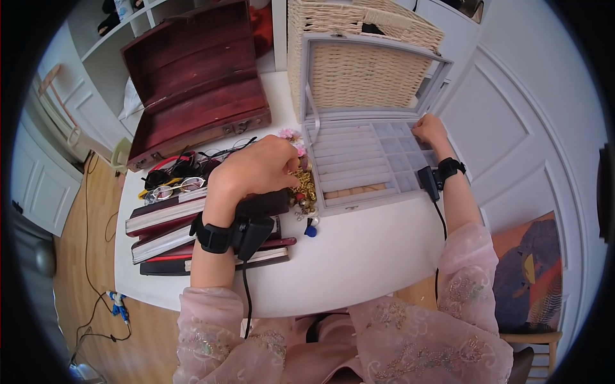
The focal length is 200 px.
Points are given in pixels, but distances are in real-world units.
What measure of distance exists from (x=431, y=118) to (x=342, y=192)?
0.849 ft

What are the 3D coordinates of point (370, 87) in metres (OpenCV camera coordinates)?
(0.123, -0.223, 0.362)

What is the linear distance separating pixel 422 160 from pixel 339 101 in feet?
0.76

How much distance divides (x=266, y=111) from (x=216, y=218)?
0.854 feet

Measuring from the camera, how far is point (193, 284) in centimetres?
21.6

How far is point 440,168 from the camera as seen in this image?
1.045 feet

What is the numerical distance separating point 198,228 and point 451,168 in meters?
0.40

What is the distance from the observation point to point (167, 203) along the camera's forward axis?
290 mm

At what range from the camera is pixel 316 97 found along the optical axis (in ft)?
1.21

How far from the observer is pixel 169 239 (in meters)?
0.26

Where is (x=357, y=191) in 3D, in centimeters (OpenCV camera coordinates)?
(8.7, -0.4, 37.8)

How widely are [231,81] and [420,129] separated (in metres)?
0.51

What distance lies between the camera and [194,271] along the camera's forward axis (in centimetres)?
21.0

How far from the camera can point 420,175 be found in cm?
35.5

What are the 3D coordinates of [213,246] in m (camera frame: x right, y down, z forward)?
(-0.108, 0.058, 0.191)

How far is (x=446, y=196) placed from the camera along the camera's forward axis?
300 millimetres

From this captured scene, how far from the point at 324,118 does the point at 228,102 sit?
26.0cm

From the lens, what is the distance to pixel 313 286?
0.30 meters
